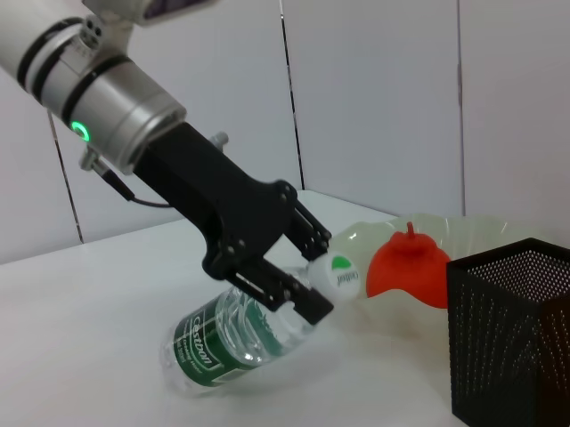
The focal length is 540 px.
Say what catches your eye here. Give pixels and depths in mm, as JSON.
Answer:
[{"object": "orange", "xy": [408, 266], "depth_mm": 485}]

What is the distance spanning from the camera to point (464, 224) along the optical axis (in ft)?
1.917

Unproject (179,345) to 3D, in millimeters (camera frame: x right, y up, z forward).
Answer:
(-83, -98, 405)

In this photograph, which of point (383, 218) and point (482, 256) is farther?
point (383, 218)

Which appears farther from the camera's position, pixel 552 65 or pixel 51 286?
pixel 51 286

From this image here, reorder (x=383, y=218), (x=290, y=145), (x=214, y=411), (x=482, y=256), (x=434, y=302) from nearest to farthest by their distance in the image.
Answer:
(x=482, y=256)
(x=214, y=411)
(x=434, y=302)
(x=383, y=218)
(x=290, y=145)

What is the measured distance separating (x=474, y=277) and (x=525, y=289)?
76 millimetres

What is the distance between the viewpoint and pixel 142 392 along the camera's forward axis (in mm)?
438

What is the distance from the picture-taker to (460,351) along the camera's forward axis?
341 mm

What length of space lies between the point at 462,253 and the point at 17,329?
481mm

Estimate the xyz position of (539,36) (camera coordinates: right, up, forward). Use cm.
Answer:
(23.7, 17.1, 52.1)

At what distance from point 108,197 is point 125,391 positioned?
19.38 inches

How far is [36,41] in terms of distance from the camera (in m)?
0.298

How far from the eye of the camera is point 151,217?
91.3cm

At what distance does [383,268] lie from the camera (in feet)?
1.633

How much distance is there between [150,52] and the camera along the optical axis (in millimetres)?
849

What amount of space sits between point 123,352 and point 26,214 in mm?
422

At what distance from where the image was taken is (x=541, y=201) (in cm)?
57.0
